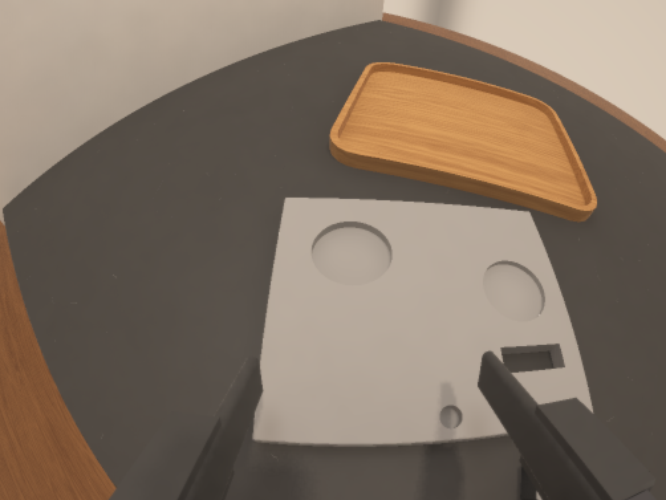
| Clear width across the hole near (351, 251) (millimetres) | 50 |
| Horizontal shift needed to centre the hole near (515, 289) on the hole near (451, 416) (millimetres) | 92 |
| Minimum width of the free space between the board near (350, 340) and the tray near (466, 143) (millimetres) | 19 |
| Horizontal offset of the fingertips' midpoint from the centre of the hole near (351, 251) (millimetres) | 89 |
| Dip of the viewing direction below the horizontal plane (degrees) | 52 |
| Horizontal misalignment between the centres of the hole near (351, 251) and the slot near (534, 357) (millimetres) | 126 |
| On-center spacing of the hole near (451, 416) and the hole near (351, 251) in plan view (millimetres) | 111 |
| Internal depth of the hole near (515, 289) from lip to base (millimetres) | 4 |
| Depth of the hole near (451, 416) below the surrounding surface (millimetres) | 6 |
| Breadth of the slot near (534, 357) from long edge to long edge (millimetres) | 16 |
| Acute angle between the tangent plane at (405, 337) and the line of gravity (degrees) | 90 |
